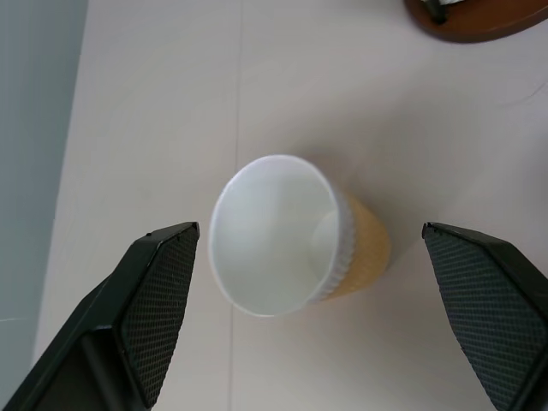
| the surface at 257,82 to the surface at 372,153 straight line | 5.4 inches |
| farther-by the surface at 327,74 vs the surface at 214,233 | 3.4 inches |
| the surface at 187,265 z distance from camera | 3.6 inches |
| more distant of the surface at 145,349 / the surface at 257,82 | the surface at 257,82 |
